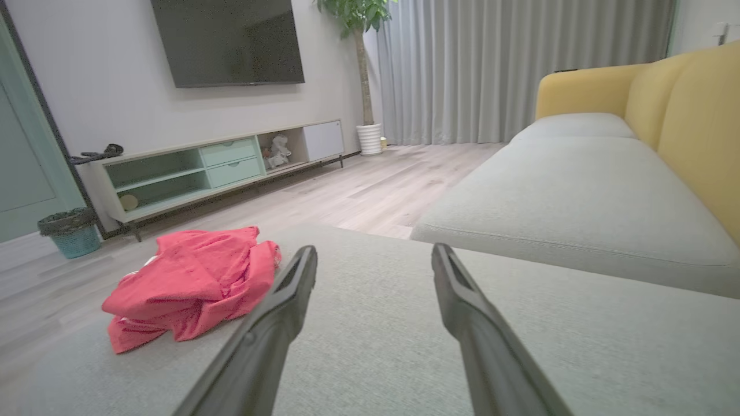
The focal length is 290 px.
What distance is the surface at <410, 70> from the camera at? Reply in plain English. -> The surface at <410, 70> lies at roughly 3725 millimetres from the camera.
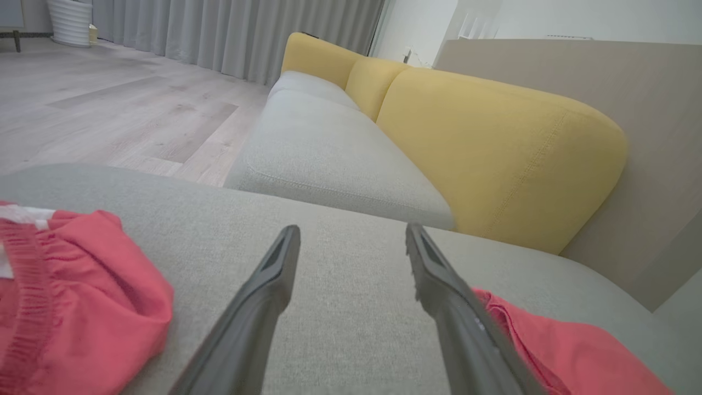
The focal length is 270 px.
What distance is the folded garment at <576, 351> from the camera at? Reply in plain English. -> The folded garment at <576, 351> lies at roughly 236 millimetres from the camera.
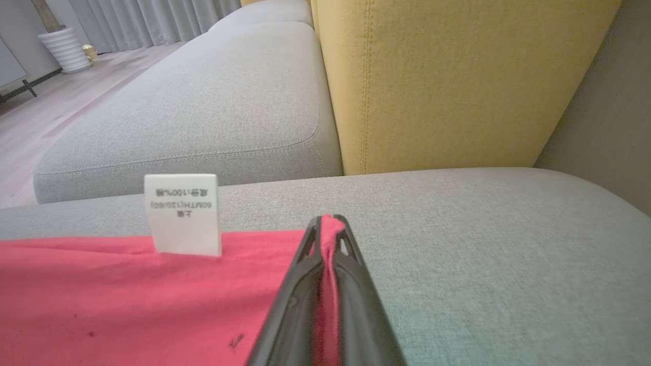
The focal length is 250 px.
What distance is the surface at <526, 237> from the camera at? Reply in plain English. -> The surface at <526, 237> lies at roughly 193 millimetres from the camera.
